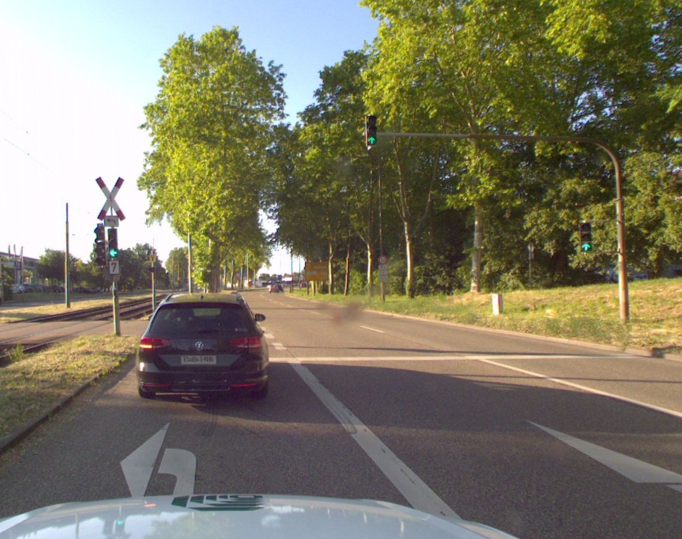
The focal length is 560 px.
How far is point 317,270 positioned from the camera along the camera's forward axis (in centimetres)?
6847

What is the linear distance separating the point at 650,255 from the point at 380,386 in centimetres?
2456

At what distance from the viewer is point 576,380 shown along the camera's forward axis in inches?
382

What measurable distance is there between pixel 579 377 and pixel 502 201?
25725 millimetres

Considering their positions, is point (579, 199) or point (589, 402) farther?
point (579, 199)

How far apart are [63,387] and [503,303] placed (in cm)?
1879

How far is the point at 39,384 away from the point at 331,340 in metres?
9.53

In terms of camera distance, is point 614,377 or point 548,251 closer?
point 614,377

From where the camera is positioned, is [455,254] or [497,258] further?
[455,254]

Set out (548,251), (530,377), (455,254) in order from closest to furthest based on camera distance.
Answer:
(530,377) → (548,251) → (455,254)

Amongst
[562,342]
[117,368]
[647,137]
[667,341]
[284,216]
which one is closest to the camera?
[117,368]

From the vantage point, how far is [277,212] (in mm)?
71397

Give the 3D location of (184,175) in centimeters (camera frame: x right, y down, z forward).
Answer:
(-1149, -673, 3889)

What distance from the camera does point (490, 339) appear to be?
16713mm

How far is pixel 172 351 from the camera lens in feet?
21.3

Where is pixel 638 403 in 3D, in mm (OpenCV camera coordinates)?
(3532, 1670, 7993)

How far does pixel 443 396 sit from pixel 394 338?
8673 mm

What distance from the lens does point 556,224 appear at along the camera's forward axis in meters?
30.8

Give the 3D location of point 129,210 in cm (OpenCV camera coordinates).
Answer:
(-597, -165, 1474)

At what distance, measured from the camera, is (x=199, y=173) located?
3410 cm

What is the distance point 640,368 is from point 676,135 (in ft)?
70.0

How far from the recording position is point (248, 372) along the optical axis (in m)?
6.67

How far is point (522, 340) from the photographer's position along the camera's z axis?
16722 mm
